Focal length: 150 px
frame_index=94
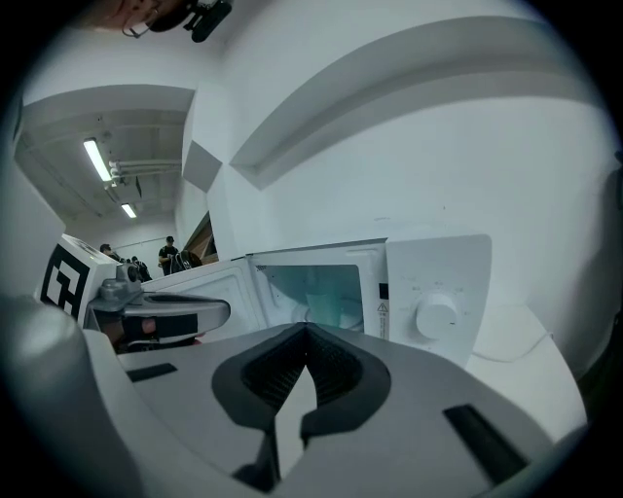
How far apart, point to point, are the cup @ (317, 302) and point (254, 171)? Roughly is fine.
745 mm.
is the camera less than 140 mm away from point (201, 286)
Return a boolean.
False
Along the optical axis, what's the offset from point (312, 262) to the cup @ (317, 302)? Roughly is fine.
69 mm.
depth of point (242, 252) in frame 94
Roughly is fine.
660 mm.
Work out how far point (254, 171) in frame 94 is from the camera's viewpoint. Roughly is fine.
714 mm.
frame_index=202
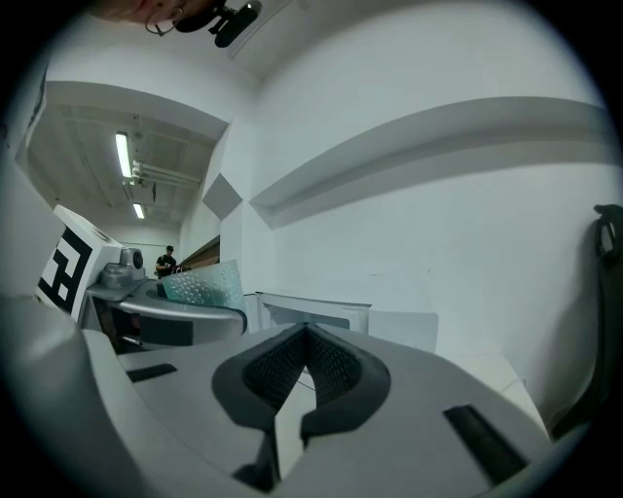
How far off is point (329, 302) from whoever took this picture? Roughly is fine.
261 mm.
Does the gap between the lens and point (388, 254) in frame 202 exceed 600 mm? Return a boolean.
False
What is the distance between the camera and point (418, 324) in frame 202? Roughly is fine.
145 mm.
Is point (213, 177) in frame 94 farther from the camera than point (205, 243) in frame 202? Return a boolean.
False
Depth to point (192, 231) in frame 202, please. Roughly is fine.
2193 mm.
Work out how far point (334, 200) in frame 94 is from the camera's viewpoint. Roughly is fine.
485 mm.
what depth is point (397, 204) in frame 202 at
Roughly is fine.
435 mm.
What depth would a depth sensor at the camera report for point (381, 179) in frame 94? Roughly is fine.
374 mm.
